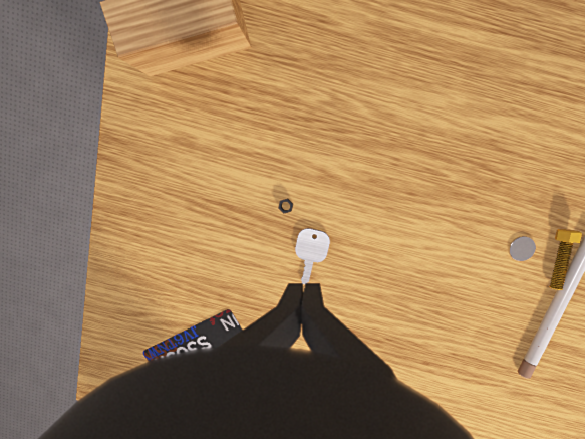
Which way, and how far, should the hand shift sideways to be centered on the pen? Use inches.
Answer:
Right by 7.2 in
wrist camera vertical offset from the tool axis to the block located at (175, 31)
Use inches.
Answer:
Up by 5.3 in
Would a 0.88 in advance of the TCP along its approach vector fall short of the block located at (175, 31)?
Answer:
Yes
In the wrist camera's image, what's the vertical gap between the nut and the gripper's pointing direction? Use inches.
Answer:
Up by 1.3 in
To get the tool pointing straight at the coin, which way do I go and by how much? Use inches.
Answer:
Right by 6.0 in, then up by 0.2 in
